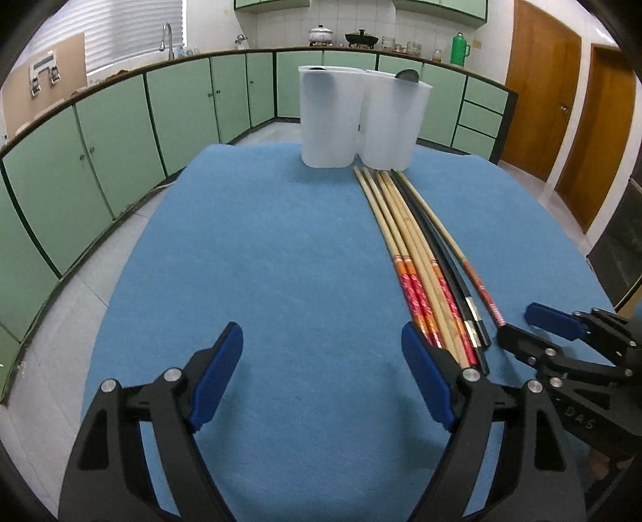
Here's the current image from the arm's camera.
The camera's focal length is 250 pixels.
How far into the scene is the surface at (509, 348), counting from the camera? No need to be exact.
In camera coordinates, the surface at (509, 348) has a depth of 0.12 m.
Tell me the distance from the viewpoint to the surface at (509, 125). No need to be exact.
From where the picture was taken, the surface at (509, 125) is about 1.33 m away.
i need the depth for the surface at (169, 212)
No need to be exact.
Looking through the camera, the surface at (169, 212) is about 0.22 m away.
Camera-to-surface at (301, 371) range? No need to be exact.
The surface at (301, 371) has a depth from the camera of 0.13 m.
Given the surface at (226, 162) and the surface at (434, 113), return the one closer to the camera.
Between the surface at (434, 113) and the surface at (226, 162), the nearer to the camera turns out to be the surface at (226, 162).
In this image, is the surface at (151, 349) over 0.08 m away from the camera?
yes
